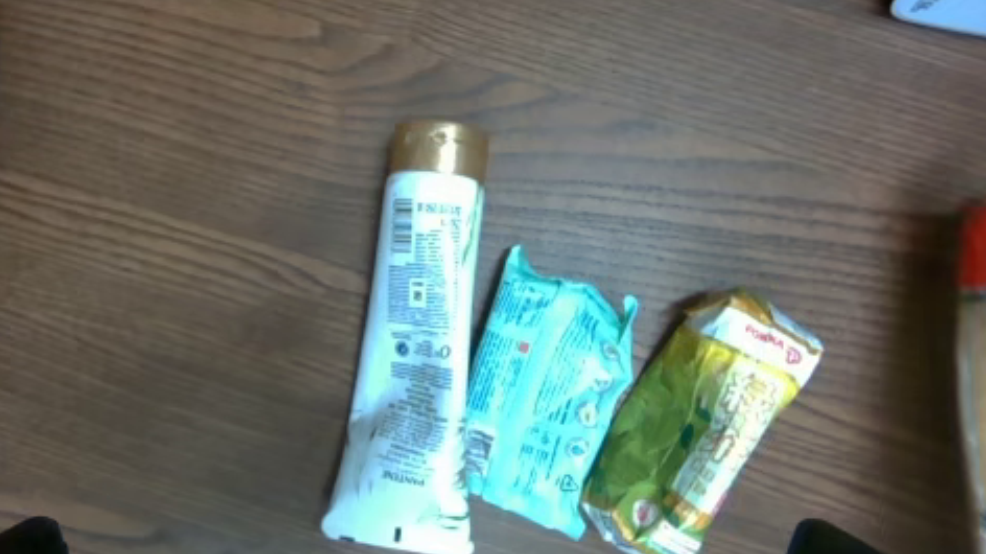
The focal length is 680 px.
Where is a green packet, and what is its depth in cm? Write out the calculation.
Position in the image: (552, 360)
Edges: (507, 509), (580, 284)
Size in pixels = √((580 − 507)² + (509 − 284)²) = 237 px
Physical size ≈ 12.0 cm
Depth = focal length × physical size / size in pixels = 680 × 12.0 / 237 = 34.4 cm
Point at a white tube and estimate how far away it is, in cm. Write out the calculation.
Position in the image: (400, 492)
Edges: (395, 548), (463, 125)
Size in pixels = √((463 − 395)² + (548 − 125)²) = 428 px
Physical size ≈ 21.1 cm
Depth = focal length × physical size / size in pixels = 680 × 21.1 / 428 = 33.5 cm
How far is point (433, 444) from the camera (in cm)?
32.5
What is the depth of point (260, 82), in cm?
36.4
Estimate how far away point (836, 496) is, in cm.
36.8
